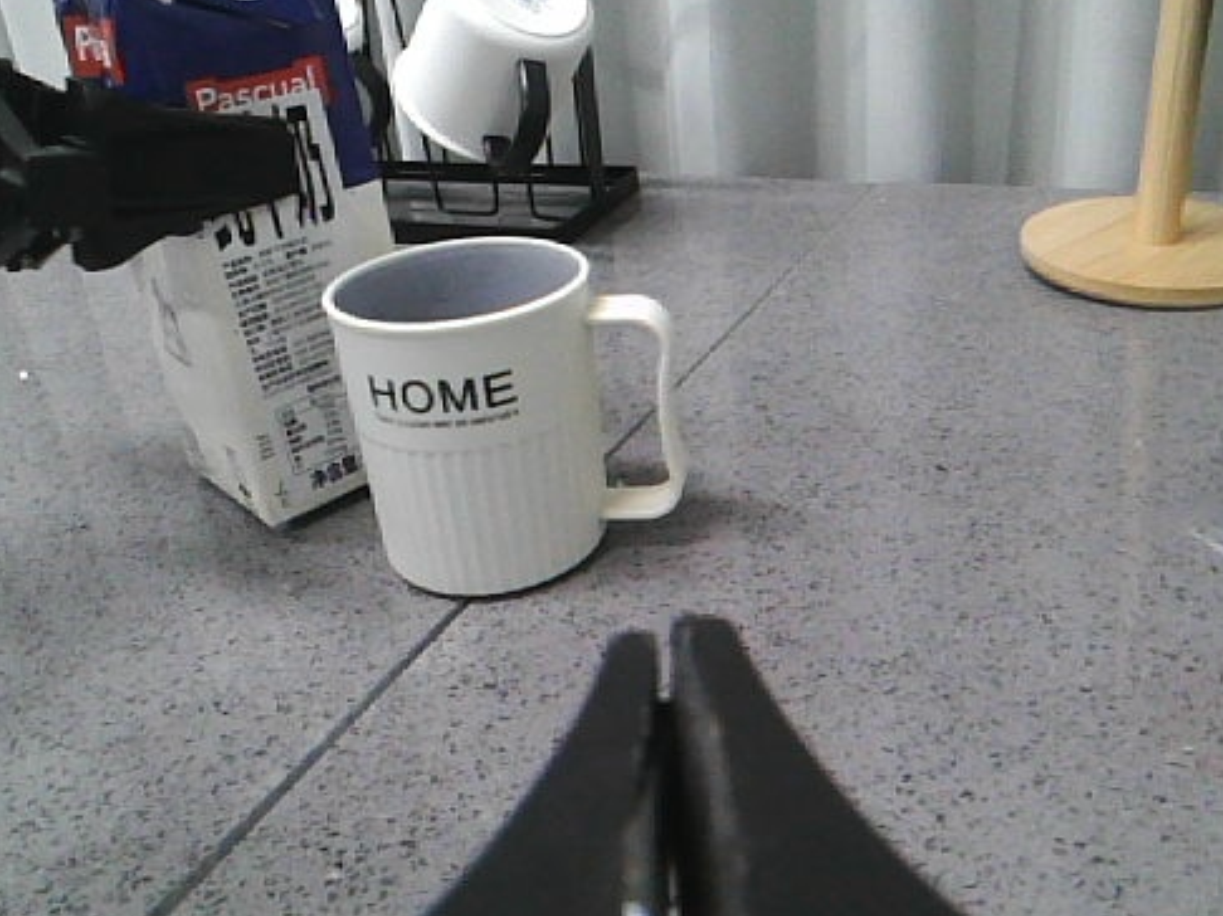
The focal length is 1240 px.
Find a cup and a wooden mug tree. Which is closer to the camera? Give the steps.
Cup: pixel (459, 335), depth ~ 35.5 cm
Wooden mug tree: pixel (1153, 247), depth ~ 60.3 cm
Compare the depths: 35.5 < 60.3
Closer to the camera: cup
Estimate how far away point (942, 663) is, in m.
0.353
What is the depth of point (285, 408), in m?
0.428
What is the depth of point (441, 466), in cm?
37.4
